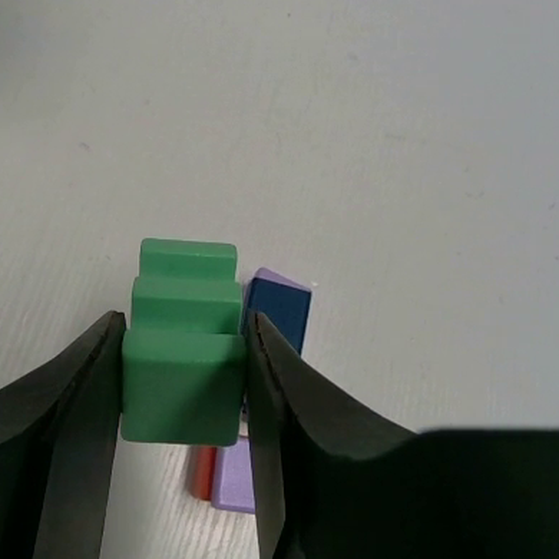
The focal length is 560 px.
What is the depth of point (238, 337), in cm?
13.7
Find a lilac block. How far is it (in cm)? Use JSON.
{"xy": [232, 486], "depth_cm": 23.0}
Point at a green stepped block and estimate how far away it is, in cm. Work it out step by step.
Location: (185, 306)
Endpoints: (132, 302), (240, 308)
Size in the image = √((240 - 132)² + (308 - 302)²) = 108 px
Actual size ≈ 2.9 cm
Distance = focal length × actual size / size in the image = 560 × 2.9 / 108 = 15.0 cm
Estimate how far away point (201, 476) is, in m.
0.25
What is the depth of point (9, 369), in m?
0.27
